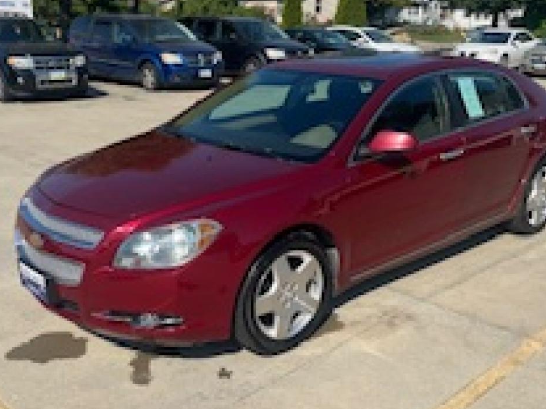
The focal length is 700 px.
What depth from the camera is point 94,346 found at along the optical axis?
3935 millimetres

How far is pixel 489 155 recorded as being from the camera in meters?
5.08

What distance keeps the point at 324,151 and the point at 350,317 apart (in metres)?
1.07

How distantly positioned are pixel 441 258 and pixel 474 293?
2.24 feet

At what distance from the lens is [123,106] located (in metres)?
13.9

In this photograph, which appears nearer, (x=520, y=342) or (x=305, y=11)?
(x=520, y=342)

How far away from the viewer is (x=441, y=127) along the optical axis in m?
4.72

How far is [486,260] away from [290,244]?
2305mm

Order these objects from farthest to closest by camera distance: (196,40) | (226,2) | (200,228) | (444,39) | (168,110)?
(444,39), (226,2), (196,40), (168,110), (200,228)

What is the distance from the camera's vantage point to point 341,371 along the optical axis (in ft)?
12.2

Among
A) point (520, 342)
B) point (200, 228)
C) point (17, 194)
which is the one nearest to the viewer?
point (200, 228)

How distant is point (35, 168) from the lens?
8.44 m

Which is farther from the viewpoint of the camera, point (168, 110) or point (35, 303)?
point (168, 110)

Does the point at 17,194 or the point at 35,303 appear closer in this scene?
the point at 35,303

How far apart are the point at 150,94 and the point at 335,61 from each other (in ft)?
38.0

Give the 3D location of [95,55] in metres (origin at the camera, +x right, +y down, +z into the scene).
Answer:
(-4.38, -3.69, 17.66)

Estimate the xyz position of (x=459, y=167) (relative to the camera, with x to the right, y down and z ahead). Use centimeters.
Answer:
(127, -25, 479)

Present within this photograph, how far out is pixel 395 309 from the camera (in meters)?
4.46

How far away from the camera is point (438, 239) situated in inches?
190

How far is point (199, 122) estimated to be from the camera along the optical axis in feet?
15.9

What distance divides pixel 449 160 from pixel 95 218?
94.2 inches

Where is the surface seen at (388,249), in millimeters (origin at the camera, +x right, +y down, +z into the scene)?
(724, 283, 4381)

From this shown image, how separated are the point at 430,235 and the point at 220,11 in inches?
1353
